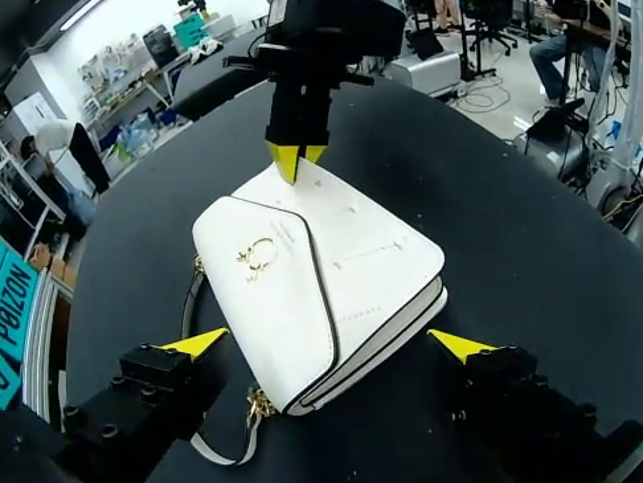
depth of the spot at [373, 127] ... 34.7 cm
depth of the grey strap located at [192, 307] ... 26.6 cm
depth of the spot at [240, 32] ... 331.1 cm
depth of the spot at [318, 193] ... 22.0 cm
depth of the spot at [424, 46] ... 138.8 cm
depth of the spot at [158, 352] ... 7.7 cm
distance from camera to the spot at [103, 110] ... 298.1 cm
